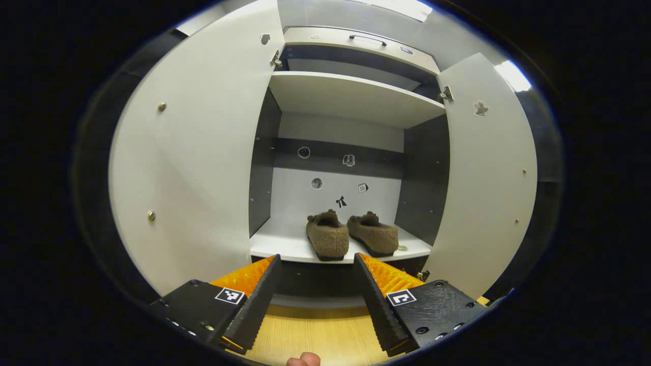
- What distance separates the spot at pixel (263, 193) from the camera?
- 21.1 inches
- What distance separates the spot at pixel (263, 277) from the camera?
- 3.8 inches
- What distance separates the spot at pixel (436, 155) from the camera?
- 16.5 inches
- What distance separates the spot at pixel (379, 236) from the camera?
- 13.7 inches
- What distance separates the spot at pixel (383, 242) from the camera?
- 13.3 inches
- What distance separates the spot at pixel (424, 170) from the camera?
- 19.1 inches
